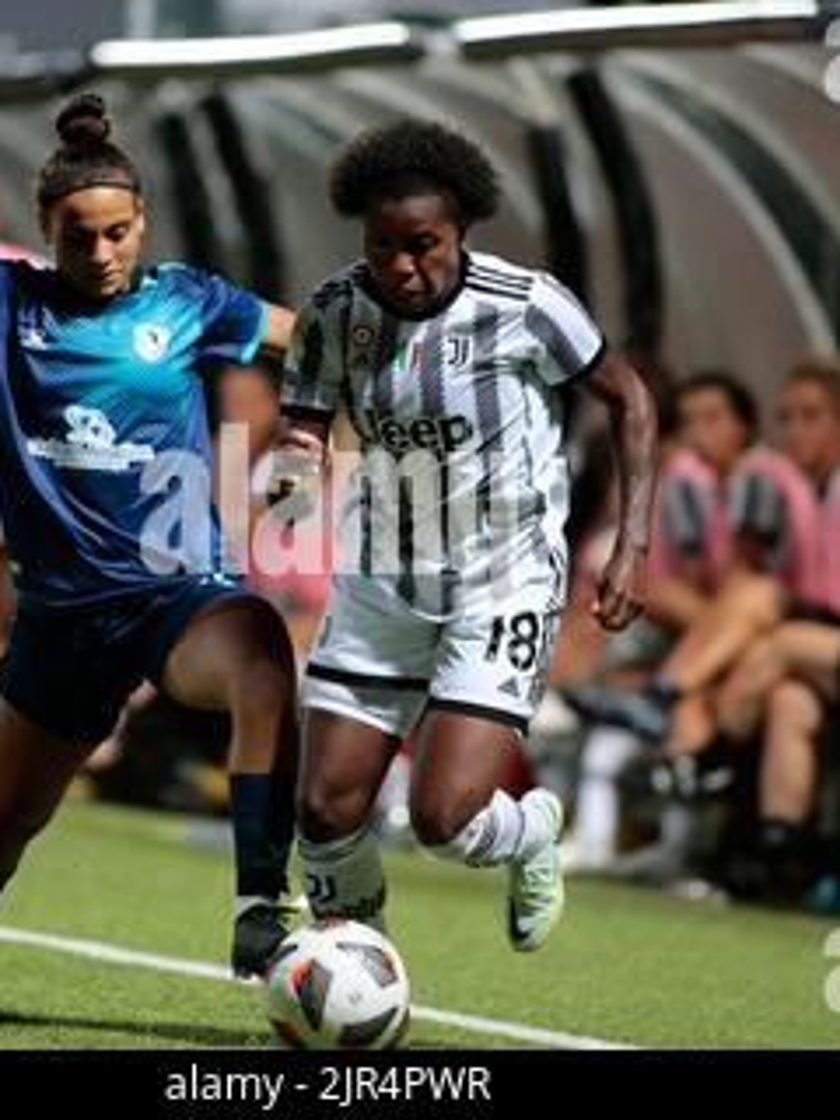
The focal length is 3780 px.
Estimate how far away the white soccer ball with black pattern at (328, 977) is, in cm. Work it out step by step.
Opposite edges: (264, 989), (411, 989)
Real size ≈ 30.8 cm
Size in the image = 411 − 264 = 147 px
Distance = focal length × real size / size in the image = 3780 × 30.8 / 147 = 792.0 cm
